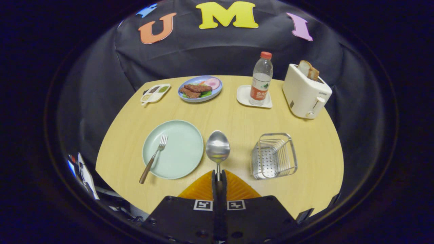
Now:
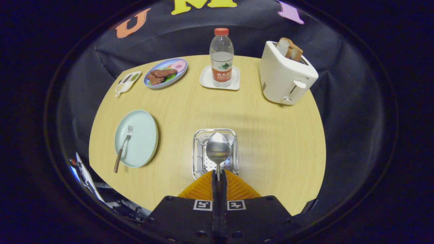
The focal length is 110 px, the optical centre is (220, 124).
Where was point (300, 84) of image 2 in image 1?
[321, 100]
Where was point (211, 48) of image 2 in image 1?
[255, 69]
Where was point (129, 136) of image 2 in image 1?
[162, 146]
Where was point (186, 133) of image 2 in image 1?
[232, 144]
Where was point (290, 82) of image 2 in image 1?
[313, 99]
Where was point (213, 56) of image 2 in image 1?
[256, 76]
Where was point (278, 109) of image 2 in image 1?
[303, 123]
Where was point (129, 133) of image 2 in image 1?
[162, 143]
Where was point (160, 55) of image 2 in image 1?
[187, 72]
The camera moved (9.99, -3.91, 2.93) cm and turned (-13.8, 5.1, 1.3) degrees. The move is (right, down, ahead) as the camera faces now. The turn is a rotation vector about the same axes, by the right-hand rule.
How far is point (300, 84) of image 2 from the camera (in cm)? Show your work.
Match in image 1: (321, 100)
Lens distortion: too large to triangulate
Depth ≈ 18.6 cm
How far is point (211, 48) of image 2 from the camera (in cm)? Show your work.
Match in image 1: (255, 69)
Lens distortion: too large to triangulate
Depth ≈ 19.9 cm
